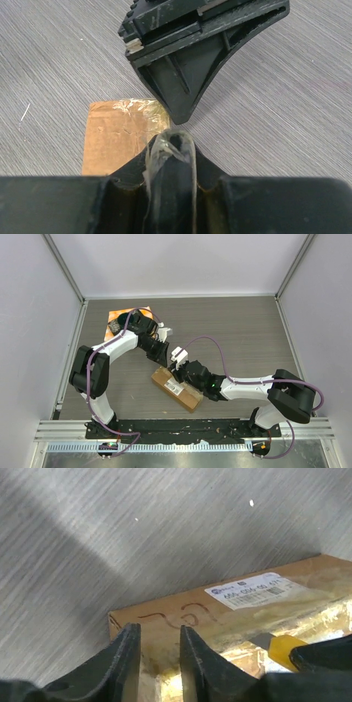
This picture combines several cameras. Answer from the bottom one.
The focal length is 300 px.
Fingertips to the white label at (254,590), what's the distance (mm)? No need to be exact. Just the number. 103
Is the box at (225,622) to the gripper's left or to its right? right
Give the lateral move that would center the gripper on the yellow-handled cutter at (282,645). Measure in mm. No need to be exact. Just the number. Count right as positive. 61
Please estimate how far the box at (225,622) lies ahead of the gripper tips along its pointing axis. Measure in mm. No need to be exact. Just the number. 20
